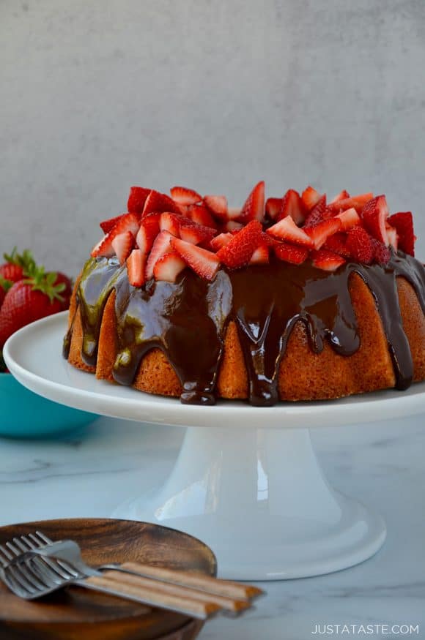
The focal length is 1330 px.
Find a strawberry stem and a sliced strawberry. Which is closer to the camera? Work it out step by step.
Strawberry stem: at (46, 284), depth ≈ 111.2 cm
Sliced strawberry: at (376, 218), depth ≈ 86.4 cm
Comparison: 86.4 < 111.2
Answer: sliced strawberry
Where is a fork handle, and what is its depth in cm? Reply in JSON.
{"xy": [194, 580], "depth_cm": 64.8}
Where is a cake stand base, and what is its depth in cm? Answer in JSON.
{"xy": [261, 504], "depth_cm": 85.3}
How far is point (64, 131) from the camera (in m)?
1.44
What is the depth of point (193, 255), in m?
0.81
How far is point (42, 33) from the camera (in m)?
1.40
